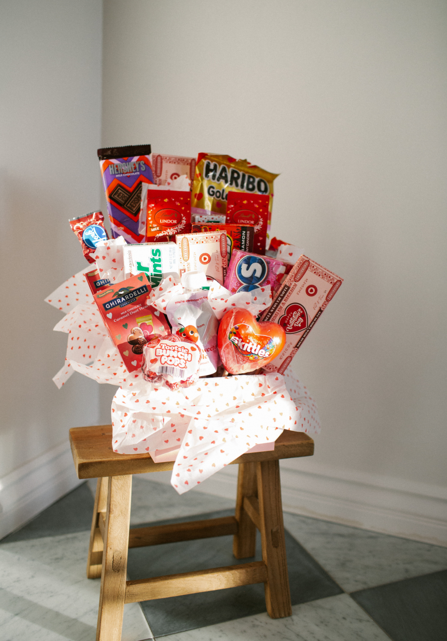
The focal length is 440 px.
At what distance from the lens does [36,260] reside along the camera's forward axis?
146 cm

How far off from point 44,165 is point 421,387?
4.68 ft

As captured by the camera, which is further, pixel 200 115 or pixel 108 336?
pixel 200 115

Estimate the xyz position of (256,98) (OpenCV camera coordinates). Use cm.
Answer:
(11, -76, 152)

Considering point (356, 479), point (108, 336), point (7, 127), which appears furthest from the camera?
point (356, 479)

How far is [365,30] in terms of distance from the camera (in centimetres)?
137

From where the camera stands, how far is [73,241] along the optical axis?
1643 mm

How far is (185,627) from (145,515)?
50 centimetres

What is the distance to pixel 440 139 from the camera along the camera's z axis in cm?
134

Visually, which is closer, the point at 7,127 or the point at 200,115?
the point at 7,127

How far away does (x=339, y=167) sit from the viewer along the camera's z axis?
1.46 metres

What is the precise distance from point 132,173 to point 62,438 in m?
1.06

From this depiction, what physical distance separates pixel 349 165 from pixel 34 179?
102 cm

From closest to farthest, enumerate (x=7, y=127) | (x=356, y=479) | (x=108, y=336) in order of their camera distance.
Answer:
1. (x=108, y=336)
2. (x=7, y=127)
3. (x=356, y=479)

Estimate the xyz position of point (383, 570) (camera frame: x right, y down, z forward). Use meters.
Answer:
(0.47, 0.73, 1.30)

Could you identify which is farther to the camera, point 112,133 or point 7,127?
point 112,133

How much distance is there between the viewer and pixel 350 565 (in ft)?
4.32

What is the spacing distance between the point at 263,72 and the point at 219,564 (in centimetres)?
157

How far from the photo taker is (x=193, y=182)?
1.10 metres

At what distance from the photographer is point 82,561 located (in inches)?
50.3

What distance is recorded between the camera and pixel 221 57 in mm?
1534

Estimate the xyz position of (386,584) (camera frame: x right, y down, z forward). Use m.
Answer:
(0.45, 0.74, 1.24)

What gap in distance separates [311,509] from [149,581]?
31.3 inches
